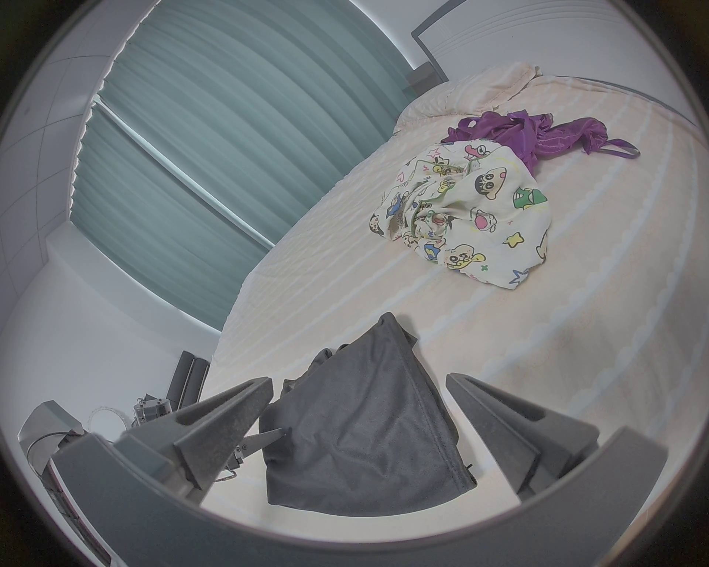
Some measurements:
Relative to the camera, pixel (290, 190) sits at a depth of 136.4 centimeters.
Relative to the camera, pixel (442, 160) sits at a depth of 25.3 centimeters.
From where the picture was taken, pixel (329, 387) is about 23.3 centimeters away.
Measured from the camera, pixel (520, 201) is 18.3 centimeters away.
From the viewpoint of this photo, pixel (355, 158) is 129.0 centimeters away.
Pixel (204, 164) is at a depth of 107.7 centimeters.
